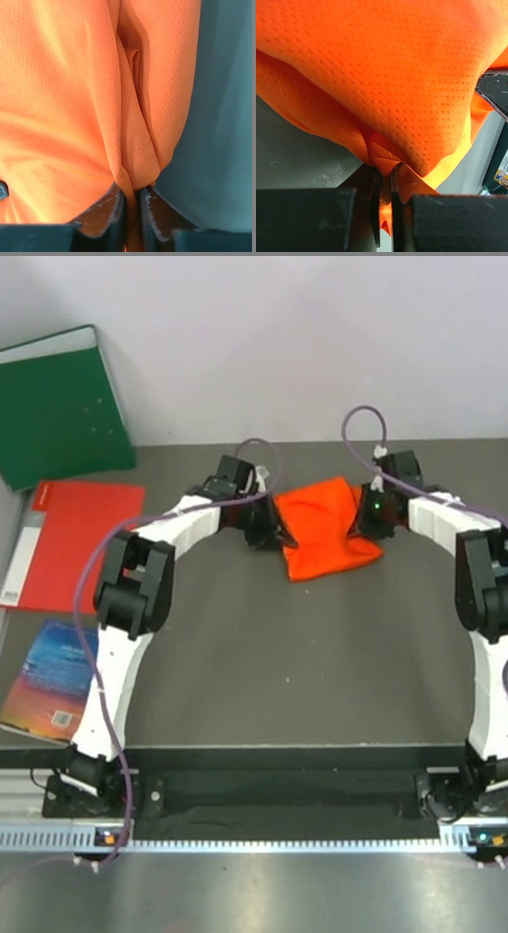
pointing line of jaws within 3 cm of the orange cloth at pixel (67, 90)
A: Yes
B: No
B: No
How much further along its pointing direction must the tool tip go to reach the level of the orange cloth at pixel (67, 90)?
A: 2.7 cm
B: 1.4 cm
A: 2.7 cm
